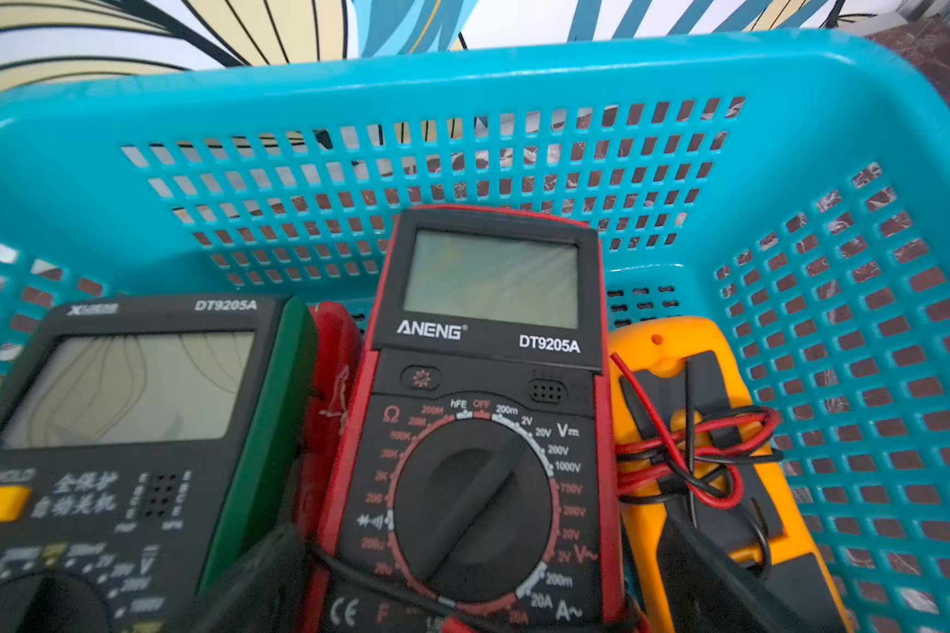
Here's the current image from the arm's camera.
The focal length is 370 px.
To close the gap between the red multimeter near 486,366 and the yellow meter near 698,393 by moving only the red multimeter near 486,366, which way should the arm slide it in the image, left or right?
Answer:
right
If this photo were flipped horizontally, would the yellow meter near 698,393 appear on the left or right side of the gripper?
Answer:
left
If you edit the photo so the green meter near 126,400 and the red multimeter near 486,366 trade places, would the green meter near 126,400 then be on the right or left of the red multimeter near 486,366?
Answer:
right
